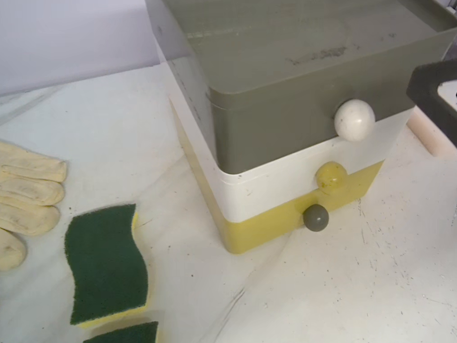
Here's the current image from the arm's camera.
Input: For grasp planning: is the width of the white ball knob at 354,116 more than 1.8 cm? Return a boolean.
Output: true
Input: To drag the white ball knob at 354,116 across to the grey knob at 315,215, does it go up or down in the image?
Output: down
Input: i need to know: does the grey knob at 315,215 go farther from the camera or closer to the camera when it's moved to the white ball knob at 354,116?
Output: closer
